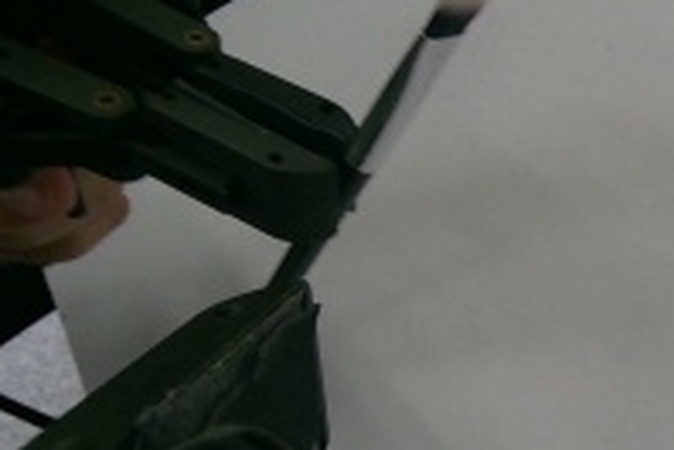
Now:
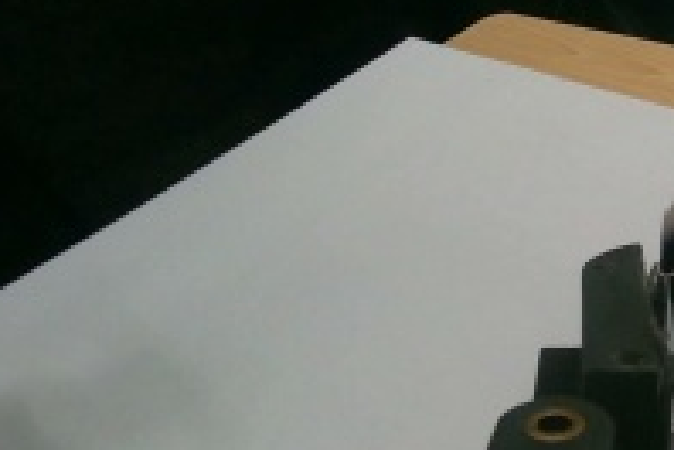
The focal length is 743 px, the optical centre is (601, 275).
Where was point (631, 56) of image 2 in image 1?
out of view
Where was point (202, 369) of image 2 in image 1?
[435, 95]
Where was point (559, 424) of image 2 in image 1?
on the gripper
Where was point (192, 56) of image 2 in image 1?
out of view
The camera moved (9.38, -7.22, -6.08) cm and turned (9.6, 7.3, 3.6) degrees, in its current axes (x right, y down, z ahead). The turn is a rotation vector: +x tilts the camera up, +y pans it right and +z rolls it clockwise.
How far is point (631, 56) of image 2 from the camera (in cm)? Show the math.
In image 1: out of view, so can't triangulate
Depth ≈ 60.1 cm
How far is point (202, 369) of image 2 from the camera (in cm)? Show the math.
In image 1: (435, 95)
Lens distortion: small
Without the rotation = (435, 95) rotated by (-9.6, -7.3, -3.6) degrees = (330, 232)
Disparity in y = 232 − 369 = -137 px
Pixels from centre = 232 − 275 = -43 px
Depth = (focal length × move down − pixels from centre × move ahead) / disparity = (743 × (-7.22) − (-43) × (-6.08)) / (-137) = (-5364.46 − 261.44) / (-137) = -5625.9 / (-137) = 41.1 cm
